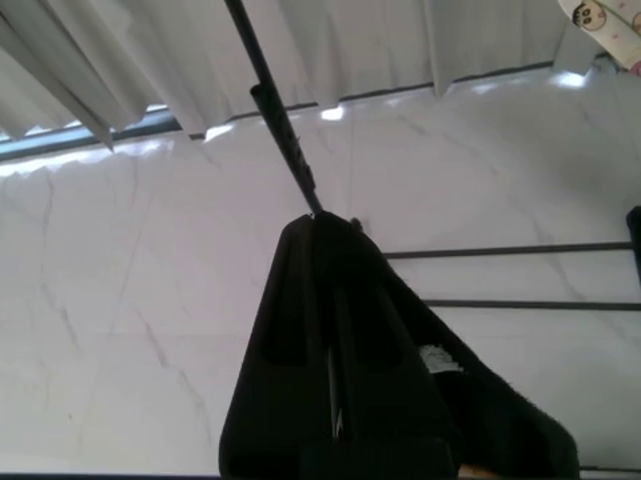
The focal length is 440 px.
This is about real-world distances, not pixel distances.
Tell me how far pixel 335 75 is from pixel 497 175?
2.104 feet

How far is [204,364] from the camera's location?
1.239m

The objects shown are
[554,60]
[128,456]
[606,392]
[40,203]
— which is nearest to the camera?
[606,392]

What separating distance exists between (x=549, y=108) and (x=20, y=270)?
2015 millimetres

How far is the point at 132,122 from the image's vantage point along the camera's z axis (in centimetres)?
172.6

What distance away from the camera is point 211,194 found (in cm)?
156.6

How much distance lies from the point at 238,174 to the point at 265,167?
105 millimetres

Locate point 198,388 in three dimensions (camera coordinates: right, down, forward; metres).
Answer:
(-0.354, 0.433, 1.206)

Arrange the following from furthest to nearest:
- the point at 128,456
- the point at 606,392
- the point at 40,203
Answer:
the point at 40,203
the point at 128,456
the point at 606,392

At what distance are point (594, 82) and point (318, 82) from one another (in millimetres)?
869

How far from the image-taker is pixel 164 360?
1.276 metres

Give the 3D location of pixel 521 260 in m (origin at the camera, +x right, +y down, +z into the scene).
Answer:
(0.530, 0.057, 1.190)

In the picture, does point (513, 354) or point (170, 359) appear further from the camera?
point (170, 359)

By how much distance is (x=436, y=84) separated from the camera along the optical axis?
148.4 cm

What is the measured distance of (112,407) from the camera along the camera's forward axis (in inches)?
48.69

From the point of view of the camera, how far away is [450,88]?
1.536 m

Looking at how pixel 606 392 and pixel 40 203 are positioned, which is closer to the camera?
pixel 606 392

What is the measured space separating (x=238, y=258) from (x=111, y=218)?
62.9cm

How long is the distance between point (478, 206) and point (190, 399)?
100.8 centimetres

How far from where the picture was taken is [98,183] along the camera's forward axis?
1.749 m

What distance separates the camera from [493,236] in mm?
1242

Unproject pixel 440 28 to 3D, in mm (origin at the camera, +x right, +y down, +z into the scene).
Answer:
(364, -650, 1355)

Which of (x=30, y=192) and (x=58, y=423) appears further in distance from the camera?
(x=30, y=192)
